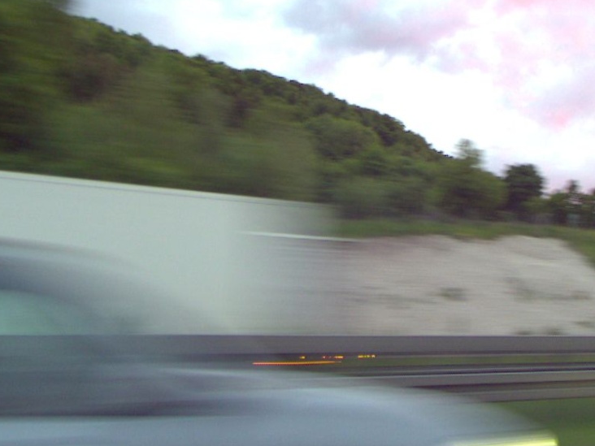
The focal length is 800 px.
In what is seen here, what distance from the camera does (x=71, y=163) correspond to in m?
42.6

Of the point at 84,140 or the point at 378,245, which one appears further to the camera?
the point at 84,140

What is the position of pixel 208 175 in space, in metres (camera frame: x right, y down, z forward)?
(-4.89, -2.44, 45.77)

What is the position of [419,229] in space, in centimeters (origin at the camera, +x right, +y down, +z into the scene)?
(912, 53, 5943)

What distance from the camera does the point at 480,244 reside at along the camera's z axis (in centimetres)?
5956

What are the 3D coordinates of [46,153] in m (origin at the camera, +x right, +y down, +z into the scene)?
(-14.03, -3.64, 46.97)

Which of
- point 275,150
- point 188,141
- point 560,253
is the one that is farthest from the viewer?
point 560,253

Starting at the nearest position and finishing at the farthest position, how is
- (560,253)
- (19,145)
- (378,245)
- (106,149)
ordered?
(378,245) < (106,149) < (19,145) < (560,253)

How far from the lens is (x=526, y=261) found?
58546 mm

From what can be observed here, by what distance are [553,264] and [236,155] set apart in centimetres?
2477

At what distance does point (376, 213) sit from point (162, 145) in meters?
19.9

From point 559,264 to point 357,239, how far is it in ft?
148

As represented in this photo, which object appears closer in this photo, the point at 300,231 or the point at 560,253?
the point at 300,231

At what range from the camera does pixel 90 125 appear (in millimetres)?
51430

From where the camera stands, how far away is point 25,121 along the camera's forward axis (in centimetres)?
4732

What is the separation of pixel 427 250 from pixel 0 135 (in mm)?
27799

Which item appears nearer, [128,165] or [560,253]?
[128,165]

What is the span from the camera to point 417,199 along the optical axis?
228ft

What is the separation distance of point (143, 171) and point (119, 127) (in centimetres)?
1185

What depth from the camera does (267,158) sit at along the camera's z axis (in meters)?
48.6

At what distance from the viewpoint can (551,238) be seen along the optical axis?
65.3 m

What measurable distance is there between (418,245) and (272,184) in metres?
13.6

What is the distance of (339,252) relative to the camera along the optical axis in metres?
17.8
